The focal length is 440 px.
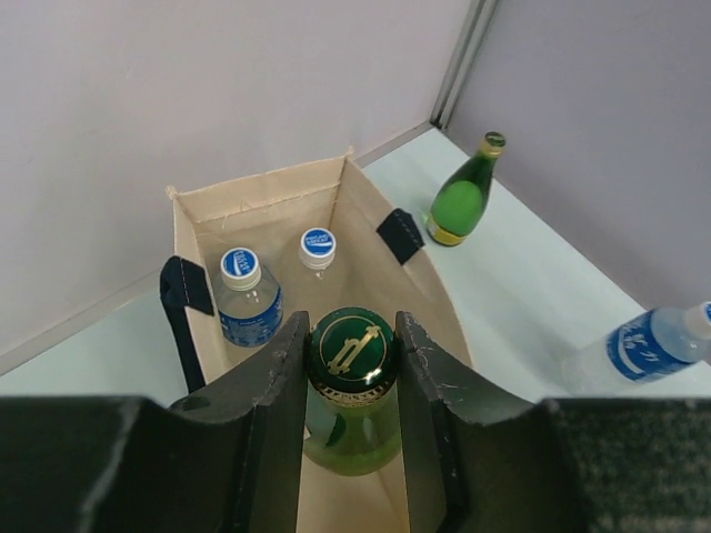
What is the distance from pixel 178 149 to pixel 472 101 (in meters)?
0.489

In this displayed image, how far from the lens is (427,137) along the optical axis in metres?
0.736

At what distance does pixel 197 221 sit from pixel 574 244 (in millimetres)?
616

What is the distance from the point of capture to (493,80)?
665mm

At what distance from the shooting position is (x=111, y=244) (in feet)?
1.521

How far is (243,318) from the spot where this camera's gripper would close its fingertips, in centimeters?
23.8

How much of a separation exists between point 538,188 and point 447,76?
0.771ft

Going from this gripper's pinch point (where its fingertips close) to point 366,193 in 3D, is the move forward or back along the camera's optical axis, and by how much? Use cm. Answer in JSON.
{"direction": "forward", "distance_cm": 19.2}

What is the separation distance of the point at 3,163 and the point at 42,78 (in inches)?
2.99

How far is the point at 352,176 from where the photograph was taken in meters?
0.343

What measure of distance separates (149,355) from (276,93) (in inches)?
12.87

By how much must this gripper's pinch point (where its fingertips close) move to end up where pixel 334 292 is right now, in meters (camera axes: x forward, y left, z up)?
(0.277, 0.022, -0.005)

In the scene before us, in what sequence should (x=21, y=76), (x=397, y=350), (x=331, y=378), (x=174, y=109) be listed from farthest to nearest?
(x=174, y=109) > (x=21, y=76) > (x=397, y=350) > (x=331, y=378)

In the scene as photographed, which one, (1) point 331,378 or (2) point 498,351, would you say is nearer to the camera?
(1) point 331,378

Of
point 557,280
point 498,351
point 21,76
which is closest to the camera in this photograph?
point 21,76

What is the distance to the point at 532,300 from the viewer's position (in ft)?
1.998

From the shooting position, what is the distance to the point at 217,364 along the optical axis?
27.1 cm

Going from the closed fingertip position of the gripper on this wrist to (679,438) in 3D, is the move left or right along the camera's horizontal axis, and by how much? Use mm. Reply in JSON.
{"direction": "right", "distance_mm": 27}

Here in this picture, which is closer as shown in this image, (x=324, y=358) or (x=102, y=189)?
(x=324, y=358)

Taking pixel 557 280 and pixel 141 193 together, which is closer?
pixel 141 193

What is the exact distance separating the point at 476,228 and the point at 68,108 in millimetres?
520

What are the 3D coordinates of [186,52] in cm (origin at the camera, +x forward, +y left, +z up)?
(36.3, 14.6, 18.3)

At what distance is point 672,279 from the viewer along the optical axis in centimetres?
62.2

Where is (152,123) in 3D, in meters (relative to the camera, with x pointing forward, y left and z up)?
(0.391, 0.188, 0.133)

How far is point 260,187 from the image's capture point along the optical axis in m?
0.327

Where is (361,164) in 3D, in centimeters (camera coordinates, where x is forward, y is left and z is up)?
(68.4, -0.4, 16.6)

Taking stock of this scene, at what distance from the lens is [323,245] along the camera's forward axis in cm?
35.7
